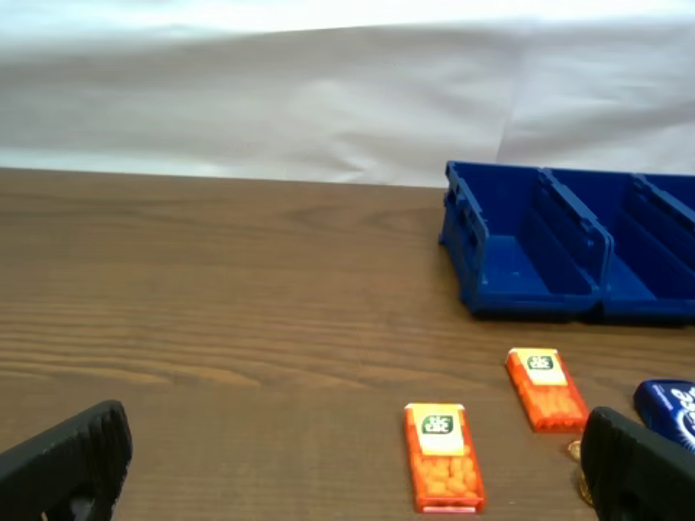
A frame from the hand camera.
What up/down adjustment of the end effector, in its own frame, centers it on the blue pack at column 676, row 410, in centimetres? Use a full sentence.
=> For the arm to point straight at the blue pack at column 676, row 410, its up/down shift in the gripper's own frame is 13.7 centimetres down.
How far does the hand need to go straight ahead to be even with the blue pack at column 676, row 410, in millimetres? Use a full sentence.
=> Along the gripper's pointing direction, the blue pack at column 676, row 410 lies ahead of the fingertips by 160 millimetres.
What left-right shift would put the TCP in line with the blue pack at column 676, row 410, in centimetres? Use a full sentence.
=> I need to move sideways to line up with the blue pack at column 676, row 410, and the move is 19.6 centimetres right.
